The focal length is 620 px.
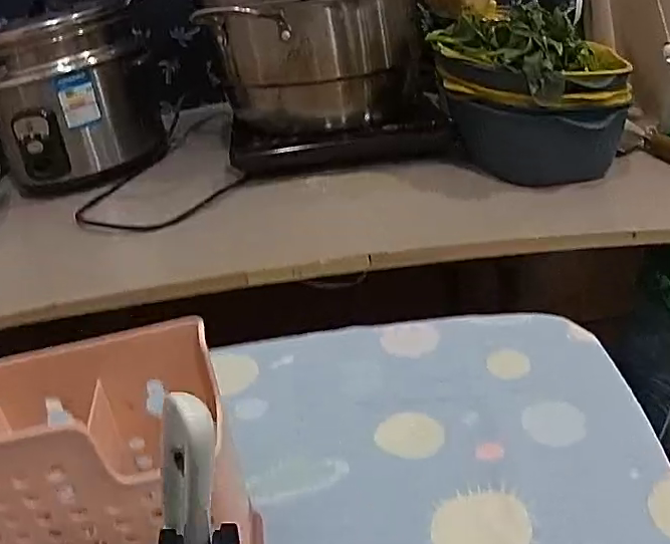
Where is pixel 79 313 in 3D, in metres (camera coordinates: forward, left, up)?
(0.573, 0.248, -0.036)

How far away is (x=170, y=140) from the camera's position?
980 mm

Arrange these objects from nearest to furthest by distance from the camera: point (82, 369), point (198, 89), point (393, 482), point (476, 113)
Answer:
1. point (82, 369)
2. point (393, 482)
3. point (476, 113)
4. point (198, 89)

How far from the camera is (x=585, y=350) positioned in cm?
47.9

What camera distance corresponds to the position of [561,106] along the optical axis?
0.609 meters

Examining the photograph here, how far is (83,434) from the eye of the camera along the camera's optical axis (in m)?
0.240

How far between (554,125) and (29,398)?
0.568 meters

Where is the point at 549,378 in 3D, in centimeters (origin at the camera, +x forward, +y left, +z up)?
(45.2, -16.6, -7.4)

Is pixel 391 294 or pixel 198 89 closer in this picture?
pixel 391 294

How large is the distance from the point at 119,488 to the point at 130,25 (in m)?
0.756

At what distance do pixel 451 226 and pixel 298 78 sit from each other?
0.833 ft

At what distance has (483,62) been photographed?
0.630m

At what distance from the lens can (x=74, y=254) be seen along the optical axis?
65.5cm

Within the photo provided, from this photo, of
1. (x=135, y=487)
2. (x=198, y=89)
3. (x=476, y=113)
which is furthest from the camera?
(x=198, y=89)

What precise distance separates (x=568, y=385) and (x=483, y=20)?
0.412 metres

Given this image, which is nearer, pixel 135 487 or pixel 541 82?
pixel 135 487

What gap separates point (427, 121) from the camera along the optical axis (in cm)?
76.5

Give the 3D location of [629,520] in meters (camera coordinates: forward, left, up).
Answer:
(0.330, -0.188, -0.138)

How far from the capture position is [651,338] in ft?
2.804

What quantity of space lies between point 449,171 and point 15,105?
57.2 cm

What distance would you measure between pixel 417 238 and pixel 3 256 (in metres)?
0.488

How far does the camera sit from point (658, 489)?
1.142 ft

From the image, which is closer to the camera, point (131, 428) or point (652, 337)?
point (131, 428)
